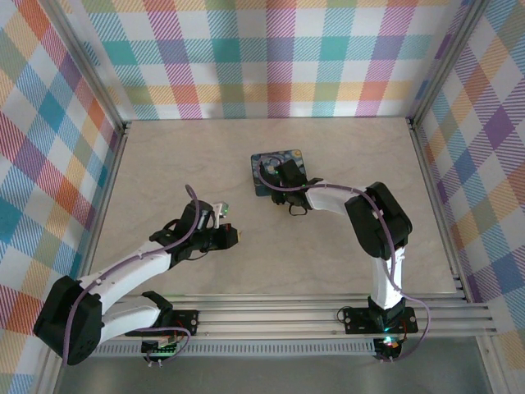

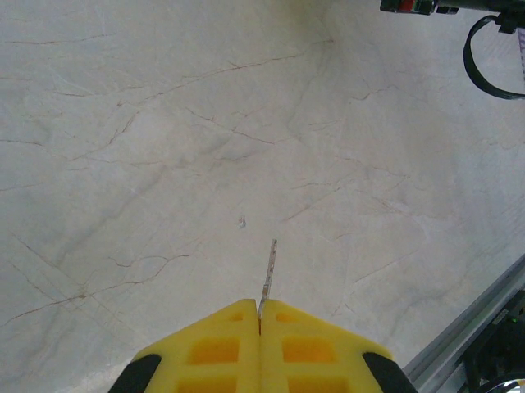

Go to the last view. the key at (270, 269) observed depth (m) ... 0.20
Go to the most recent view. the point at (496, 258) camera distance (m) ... 0.41
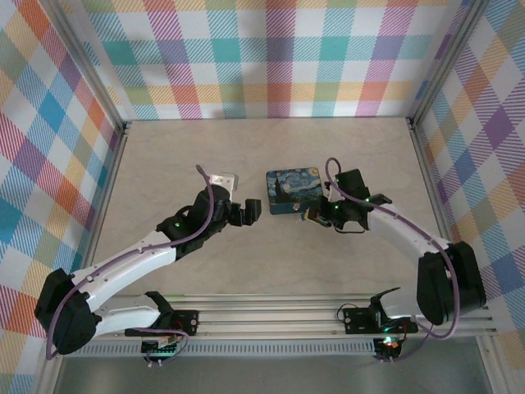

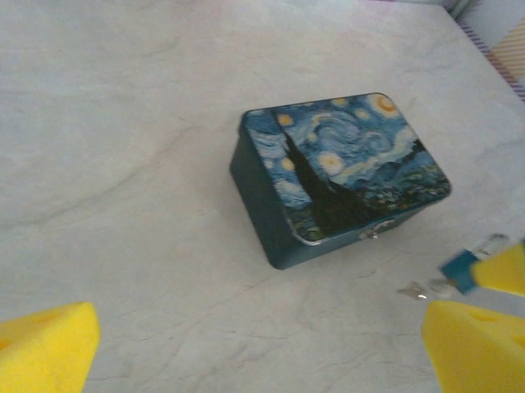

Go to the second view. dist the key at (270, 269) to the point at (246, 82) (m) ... 0.12
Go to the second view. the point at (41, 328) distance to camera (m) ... 0.13
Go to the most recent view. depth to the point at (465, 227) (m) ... 0.38
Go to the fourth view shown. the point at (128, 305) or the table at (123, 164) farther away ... table at (123, 164)
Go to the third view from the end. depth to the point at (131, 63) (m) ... 0.16
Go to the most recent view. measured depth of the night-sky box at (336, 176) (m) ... 0.27
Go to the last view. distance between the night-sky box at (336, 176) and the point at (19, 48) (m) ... 0.36
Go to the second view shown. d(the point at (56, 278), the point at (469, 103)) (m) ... 0.46
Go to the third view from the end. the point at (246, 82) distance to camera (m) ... 0.20
